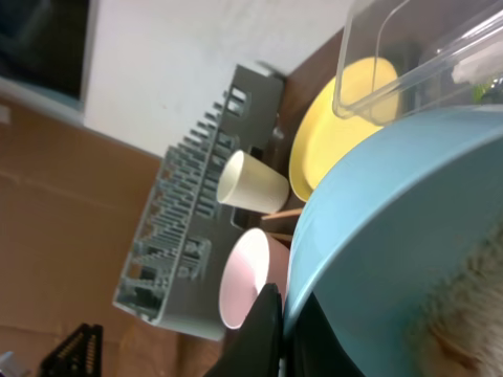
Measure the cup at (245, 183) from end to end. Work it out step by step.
True size ≈ 9.9 cm
Opposite edges: (223, 173), (285, 201)
Apparent size = √((285 - 223)² + (201 - 173)²) = 68 px
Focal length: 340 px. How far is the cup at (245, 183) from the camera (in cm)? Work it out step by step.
Distance = focal length × true size / apparent size = 340 × 9.9 / 68 = 49.5 cm
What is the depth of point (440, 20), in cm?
29.3
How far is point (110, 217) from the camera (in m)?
1.071
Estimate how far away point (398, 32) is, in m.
0.299
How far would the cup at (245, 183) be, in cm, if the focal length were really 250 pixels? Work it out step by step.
Distance = focal length × true size / apparent size = 250 × 9.9 / 68 = 36.4 cm
